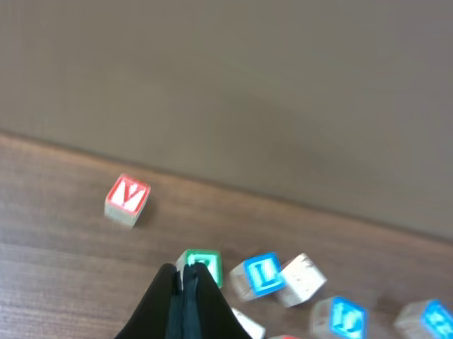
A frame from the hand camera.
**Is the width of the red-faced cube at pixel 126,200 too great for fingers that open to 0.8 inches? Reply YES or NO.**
YES.

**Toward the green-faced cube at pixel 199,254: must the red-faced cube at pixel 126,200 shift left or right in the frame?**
Right.

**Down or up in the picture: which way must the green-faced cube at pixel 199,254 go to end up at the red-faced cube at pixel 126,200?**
Up.

